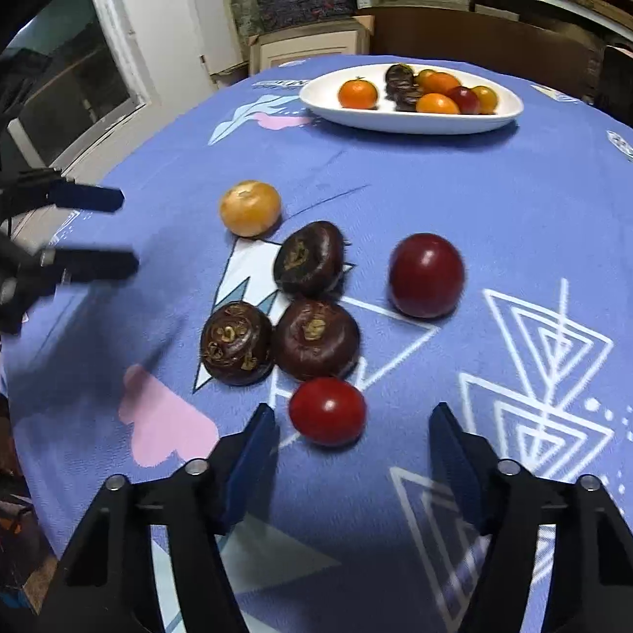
**Which wording, closer to or farther from, turns 'the dark fruit near (237, 357) is ___ the lens than the orange fruit near (356, 93)' into an incorrect statement?**
farther from

**In a horizontally flipped copy of this photo, which side of the orange fruit near (356, 93) would the dark fruit near (237, 357) be on: right or left?**
right

**In a depth map from this camera where larger values mean farther, would the orange fruit near (356, 93) have a larger value than the dark fruit near (237, 357)?**
yes

**Turn this picture upside down. Is the dark fruit near (237, 357) then on the left or right of the orange fruit near (356, 93)?**
right

